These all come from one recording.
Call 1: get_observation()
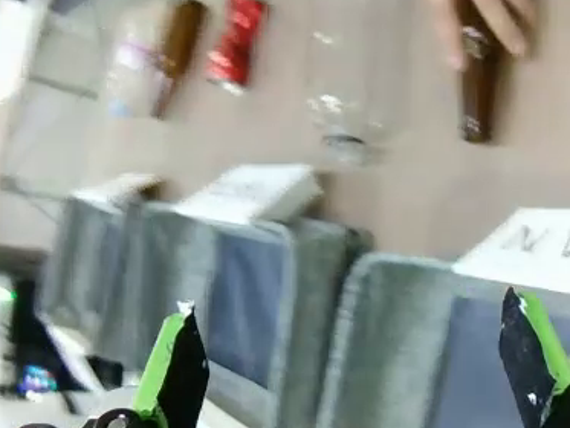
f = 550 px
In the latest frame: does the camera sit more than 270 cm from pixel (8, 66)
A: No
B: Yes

A

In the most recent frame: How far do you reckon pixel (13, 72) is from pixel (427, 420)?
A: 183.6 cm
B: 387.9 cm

A

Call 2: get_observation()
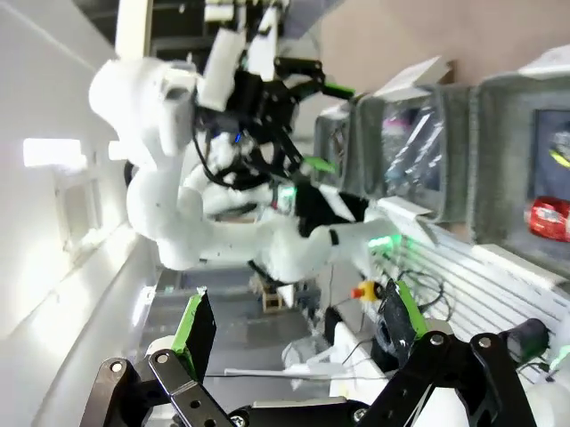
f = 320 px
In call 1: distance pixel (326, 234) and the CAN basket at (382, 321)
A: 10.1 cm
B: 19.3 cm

A

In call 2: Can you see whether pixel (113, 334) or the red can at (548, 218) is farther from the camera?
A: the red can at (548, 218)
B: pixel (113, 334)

B

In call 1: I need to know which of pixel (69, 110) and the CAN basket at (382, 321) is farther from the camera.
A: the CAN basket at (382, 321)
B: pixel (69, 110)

B

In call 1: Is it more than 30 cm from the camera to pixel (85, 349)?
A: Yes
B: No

A

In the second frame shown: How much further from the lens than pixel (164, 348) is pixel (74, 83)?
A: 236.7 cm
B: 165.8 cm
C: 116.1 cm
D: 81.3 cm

A

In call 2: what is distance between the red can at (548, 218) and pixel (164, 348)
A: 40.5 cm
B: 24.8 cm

A

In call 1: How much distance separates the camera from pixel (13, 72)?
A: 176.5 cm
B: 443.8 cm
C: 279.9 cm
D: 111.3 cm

A

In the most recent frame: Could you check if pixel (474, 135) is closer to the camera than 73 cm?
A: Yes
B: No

A

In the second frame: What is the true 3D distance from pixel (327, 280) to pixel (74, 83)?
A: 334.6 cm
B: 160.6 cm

A

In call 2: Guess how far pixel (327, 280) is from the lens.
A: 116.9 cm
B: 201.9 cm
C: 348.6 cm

C

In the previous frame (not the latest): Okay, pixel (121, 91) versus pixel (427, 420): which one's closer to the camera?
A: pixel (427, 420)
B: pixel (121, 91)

A

